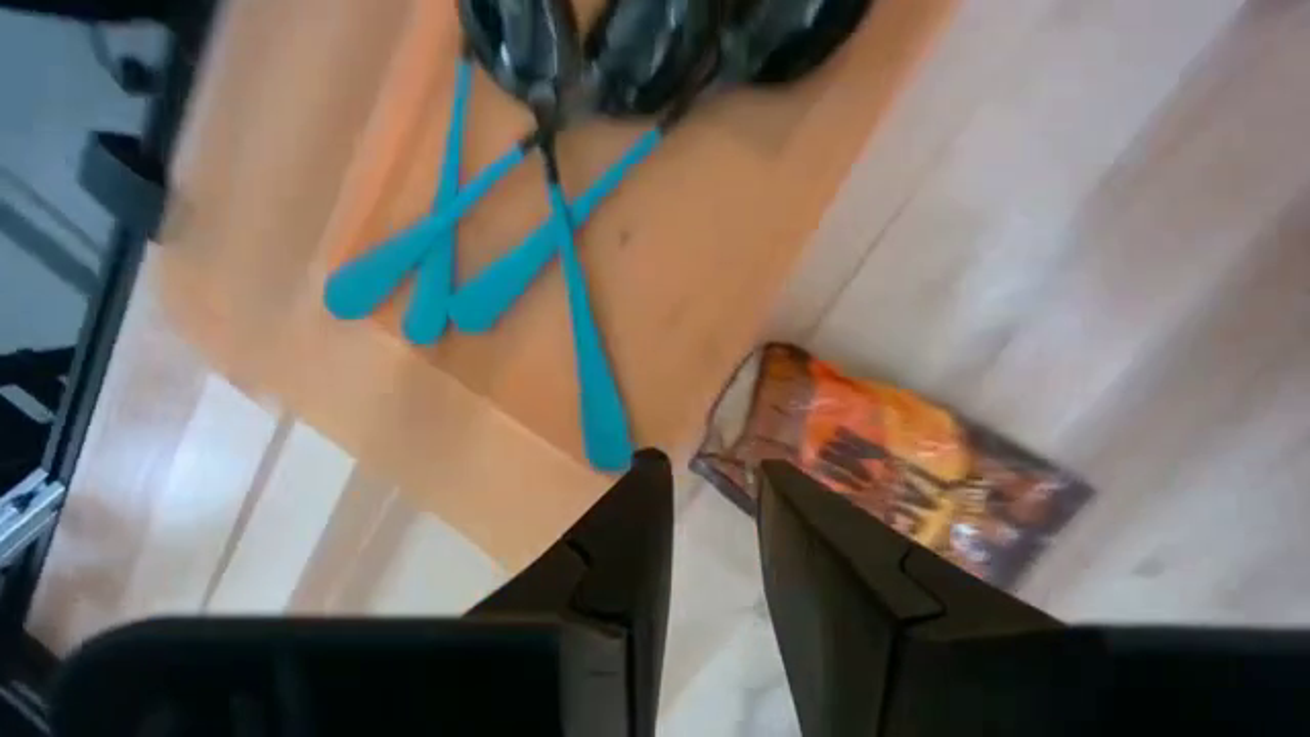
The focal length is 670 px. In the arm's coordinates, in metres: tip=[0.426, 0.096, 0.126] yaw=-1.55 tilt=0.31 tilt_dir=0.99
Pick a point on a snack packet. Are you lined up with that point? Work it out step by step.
Snack packet: at (889, 461)
Going straight down, the gripper lands at: (778, 364)
Error right in the picture: about 0.037 m
Error up in the picture: about -0.032 m
Picture right, in the arm's axes = (cos(yaw), sin(yaw)) = (cos(-1.55), sin(-1.55)) = (0.021, -1.000)
Picture up, in the arm's axes = (-sin(yaw), cos(yaw)) = (1.000, 0.021)
Move = error right * picture right + error up * picture up = 0.037 * (0.021, -1.000) + (-0.032) * (1.000, 0.021) = (-0.031, -0.038) m
Target = tip + move = (0.426, 0.096) + (-0.031, -0.038) = (0.395, 0.058) m
Distance to move = sqrt((-0.031)^2 + (-0.038)^2) = 0.049 m
Lined up (within 0.02 m)? 0.049 >= 0.02, so no
